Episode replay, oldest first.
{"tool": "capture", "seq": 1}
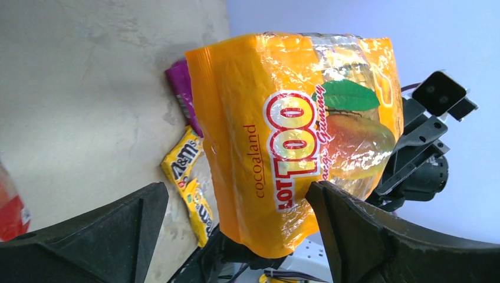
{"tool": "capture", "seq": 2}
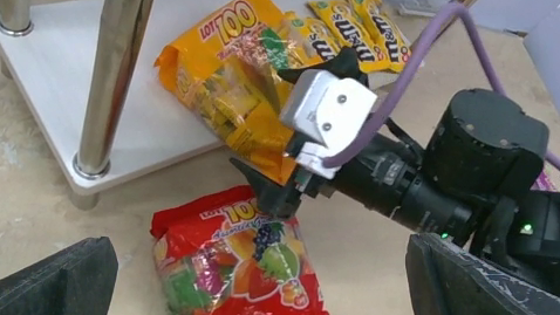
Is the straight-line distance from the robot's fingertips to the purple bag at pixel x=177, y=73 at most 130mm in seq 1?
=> No.
